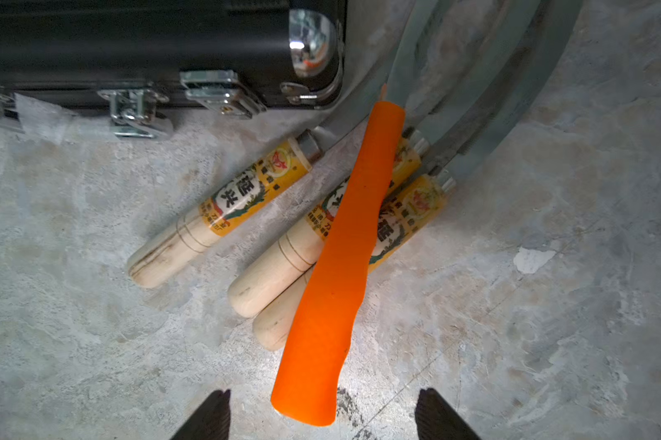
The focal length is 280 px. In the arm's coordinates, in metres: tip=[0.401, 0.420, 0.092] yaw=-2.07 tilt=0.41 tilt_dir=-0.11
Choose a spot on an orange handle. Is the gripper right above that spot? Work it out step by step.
Orange handle: at (320, 337)
Where the gripper would land: (332, 352)
Gap right in the picture ≈ -0.006 m
Gap up in the picture ≈ 0.006 m
Picture right, in the arm's axes = (cos(yaw), sin(yaw)) = (cos(-2.07), sin(-2.07)) = (-0.479, -0.878)
Picture up, in the arm's axes = (-sin(yaw), cos(yaw)) = (0.878, -0.479)
Move = gap right × picture right + gap up × picture up = -0.006 × (-0.479, -0.878) + 0.006 × (0.878, -0.479) = (0.008, 0.002) m
Target = tip + move = (0.401, 0.420) + (0.008, 0.002) = (0.409, 0.422) m
Distance to move = √(0.008² + 0.002²) = 0.008 m
Lined up (within 0.02 m)? 0.008 < 0.02, so yes
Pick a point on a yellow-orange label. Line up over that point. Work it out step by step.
Yellow-orange label: at (267, 178)
Where the gripper would land: (332, 352)
Gap right in the picture ≈ -0.039 m
Gap up in the picture ≈ 0.079 m
Picture right, in the arm's axes = (cos(yaw), sin(yaw)) = (cos(-2.07), sin(-2.07)) = (-0.479, -0.878)
Picture up, in the arm's axes = (-sin(yaw), cos(yaw)) = (0.878, -0.479)
Move = gap right × picture right + gap up × picture up = -0.039 × (-0.479, -0.878) + 0.079 × (0.878, -0.479) = (0.088, -0.004) m
Target = tip + move = (0.401, 0.420) + (0.088, -0.004) = (0.489, 0.416) m
Distance to move = √(0.088² + (-0.004)²) = 0.088 m
Already lined up (within 0.02 m)? 0.088 ≥ 0.02, so no
